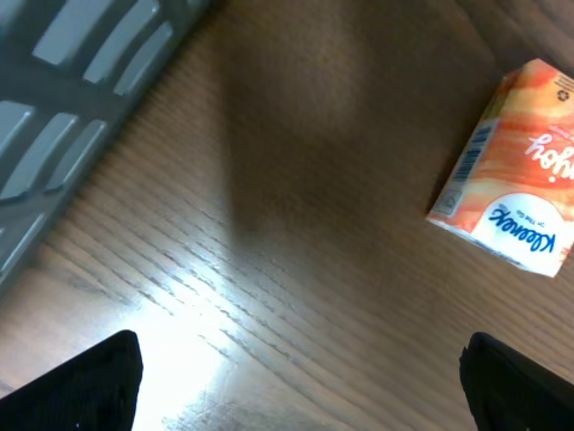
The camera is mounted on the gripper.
### How far does the camera sit from point (178, 366)?
18.4 centimetres.

### Report the depth value at point (532, 380).
6.7 centimetres, roughly.

### i need the depth for point (321, 247)
18.0 centimetres from the camera.

### How far does point (530, 304) lie from the point of view of this shot?
Depth: 18.5 centimetres.

### At what distance from the camera does point (300, 328) appear?
It's 18.4 centimetres away.

### Judging from the image, how far is point (178, 366) from point (390, 260)?
Approximately 11.2 centimetres.

### How far is point (390, 260) from me, looking through this camera?
Somewhere near 18.2 centimetres.

